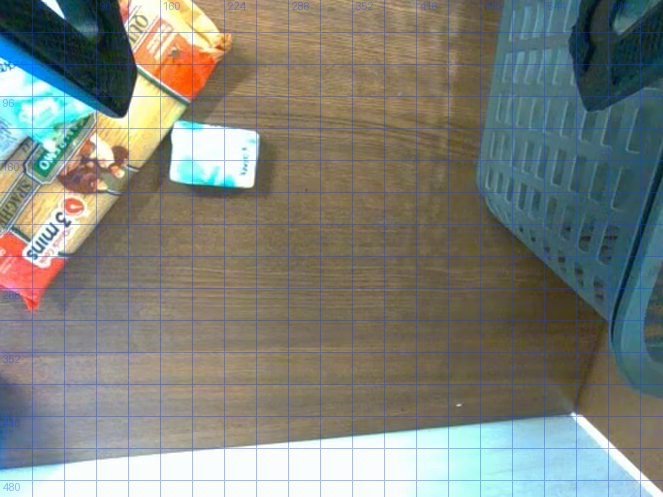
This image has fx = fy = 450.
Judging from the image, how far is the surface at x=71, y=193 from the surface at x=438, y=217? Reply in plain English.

Estimated: 37.3 centimetres.

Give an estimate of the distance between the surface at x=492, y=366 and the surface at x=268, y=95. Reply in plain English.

roughly 47.0 centimetres

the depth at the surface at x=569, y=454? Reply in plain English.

I'd estimate 63.1 centimetres.

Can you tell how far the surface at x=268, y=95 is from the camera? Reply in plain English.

Roughly 43.4 centimetres.

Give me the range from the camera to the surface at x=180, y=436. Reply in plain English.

Around 56.3 centimetres.

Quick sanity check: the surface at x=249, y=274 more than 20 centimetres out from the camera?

Yes

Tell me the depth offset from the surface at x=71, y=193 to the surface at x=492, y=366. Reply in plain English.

The surface at x=492, y=366 is 22.8 centimetres farther back.

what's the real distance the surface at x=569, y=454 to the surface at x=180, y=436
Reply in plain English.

54.1 centimetres or so.

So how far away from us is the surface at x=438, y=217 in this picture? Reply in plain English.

The depth is 52.1 centimetres.

